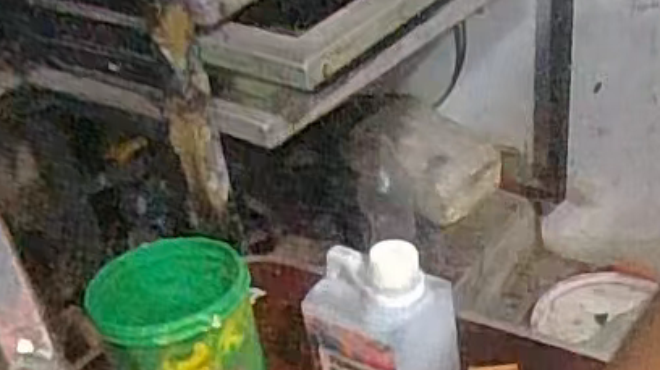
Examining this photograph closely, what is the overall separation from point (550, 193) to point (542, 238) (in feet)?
0.305

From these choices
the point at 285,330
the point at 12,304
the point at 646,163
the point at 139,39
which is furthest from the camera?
the point at 646,163

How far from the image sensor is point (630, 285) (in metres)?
1.762

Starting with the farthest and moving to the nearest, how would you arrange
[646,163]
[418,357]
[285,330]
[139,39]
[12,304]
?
[646,163], [139,39], [285,330], [418,357], [12,304]

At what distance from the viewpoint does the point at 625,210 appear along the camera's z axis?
5.747 feet

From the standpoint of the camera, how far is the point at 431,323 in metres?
0.628

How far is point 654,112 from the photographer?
1574mm

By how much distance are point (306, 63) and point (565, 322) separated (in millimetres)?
1072

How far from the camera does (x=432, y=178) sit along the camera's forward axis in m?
1.716

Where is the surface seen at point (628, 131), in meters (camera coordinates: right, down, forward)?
(0.543, -0.100, 1.617)

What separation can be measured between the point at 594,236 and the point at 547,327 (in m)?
0.217

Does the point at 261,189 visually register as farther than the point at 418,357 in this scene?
Yes

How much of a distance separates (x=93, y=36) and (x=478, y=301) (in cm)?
101.8

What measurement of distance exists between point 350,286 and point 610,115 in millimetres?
1125

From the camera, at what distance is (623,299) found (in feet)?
5.771

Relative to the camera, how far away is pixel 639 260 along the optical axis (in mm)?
1768

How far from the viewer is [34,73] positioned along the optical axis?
3.214 feet

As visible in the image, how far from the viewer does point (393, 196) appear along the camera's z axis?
1.639 m

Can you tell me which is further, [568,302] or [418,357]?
[568,302]

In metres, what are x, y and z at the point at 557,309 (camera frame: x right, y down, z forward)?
(0.438, 0.240, 1.714)

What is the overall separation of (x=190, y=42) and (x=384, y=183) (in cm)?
79.6

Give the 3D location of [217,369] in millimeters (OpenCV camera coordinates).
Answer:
(-69, 117, 590)

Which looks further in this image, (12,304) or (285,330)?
(285,330)
